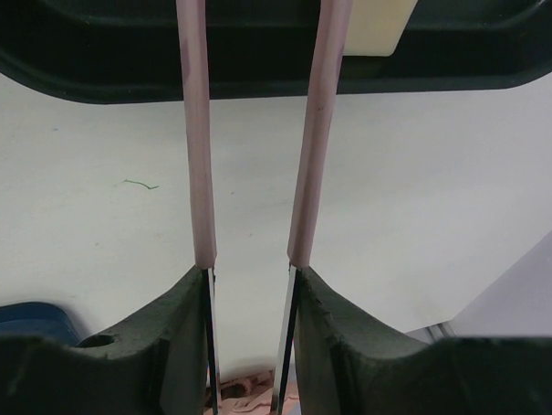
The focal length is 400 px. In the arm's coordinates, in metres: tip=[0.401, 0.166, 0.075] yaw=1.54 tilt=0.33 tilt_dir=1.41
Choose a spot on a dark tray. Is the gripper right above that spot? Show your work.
Dark tray: pixel (88, 50)
Where the gripper would land: (208, 151)
Error right in the image ≈ -0.036 m
Error up in the image ≈ 0.063 m
Image right, in the arm's axes = (cos(yaw), sin(yaw)) = (cos(1.54), sin(1.54)) = (0.031, 1.000)
Image up, in the arm's axes = (-sin(yaw), cos(yaw)) = (-1.000, 0.031)
Move = error right × image right + error up × image up = -0.036 × (0.031, 1.000) + 0.063 × (-1.000, 0.031) = (-0.064, -0.034) m
Target = tip + move = (0.401, 0.166) + (-0.064, -0.034) = (0.337, 0.132) m
Length of the move = √((-0.064)² + (-0.034)²) = 0.072 m
Lined up (within 0.02 m)? 0.072 ≥ 0.02, so no
